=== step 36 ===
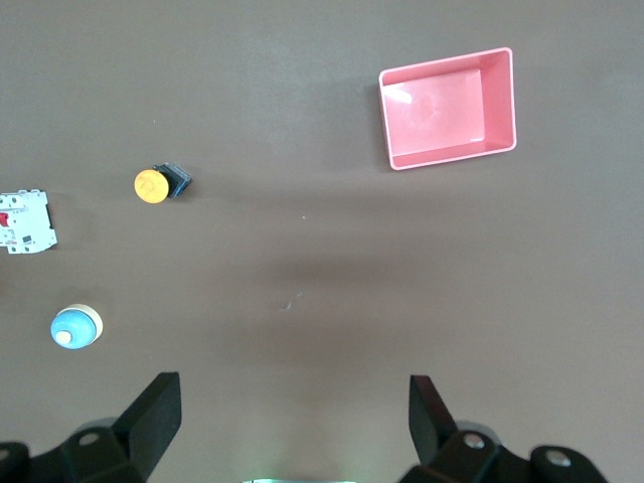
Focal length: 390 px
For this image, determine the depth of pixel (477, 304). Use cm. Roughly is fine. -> 57
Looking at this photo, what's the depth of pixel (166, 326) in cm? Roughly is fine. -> 58
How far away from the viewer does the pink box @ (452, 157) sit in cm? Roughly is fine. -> 45
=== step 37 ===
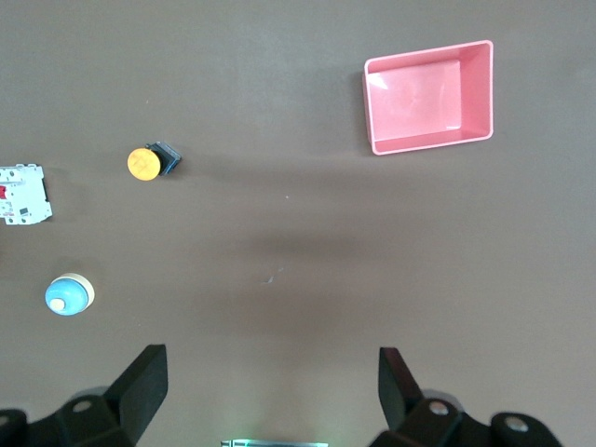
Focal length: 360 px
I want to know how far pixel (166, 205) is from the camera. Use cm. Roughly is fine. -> 53
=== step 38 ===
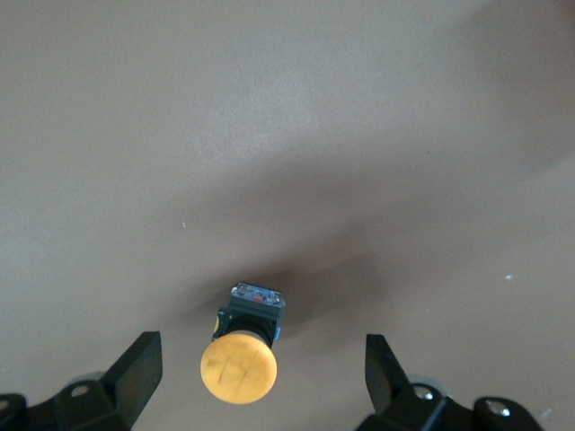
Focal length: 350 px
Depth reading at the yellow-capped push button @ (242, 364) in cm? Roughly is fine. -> 17
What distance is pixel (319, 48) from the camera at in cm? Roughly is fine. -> 22
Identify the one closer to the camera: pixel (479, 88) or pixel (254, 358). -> pixel (254, 358)
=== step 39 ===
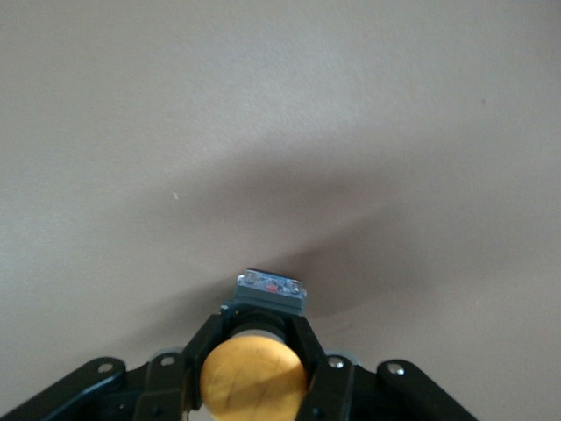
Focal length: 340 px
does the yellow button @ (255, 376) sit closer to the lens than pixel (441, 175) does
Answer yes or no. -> Yes
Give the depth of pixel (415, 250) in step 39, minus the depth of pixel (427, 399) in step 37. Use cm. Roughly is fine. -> 8
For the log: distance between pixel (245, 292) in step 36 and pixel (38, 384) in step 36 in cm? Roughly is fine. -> 37
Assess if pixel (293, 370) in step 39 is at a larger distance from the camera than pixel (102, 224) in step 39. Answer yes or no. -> No
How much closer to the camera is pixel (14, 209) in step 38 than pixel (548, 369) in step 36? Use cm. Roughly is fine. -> 36
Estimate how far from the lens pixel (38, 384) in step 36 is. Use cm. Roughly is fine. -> 61
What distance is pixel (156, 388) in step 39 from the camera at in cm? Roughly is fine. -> 9
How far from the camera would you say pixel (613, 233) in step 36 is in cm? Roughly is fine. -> 54
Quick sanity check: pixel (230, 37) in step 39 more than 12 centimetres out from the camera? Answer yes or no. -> Yes
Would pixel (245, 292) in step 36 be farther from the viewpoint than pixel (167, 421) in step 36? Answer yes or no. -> Yes
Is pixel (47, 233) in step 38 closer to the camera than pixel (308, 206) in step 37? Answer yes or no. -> Yes
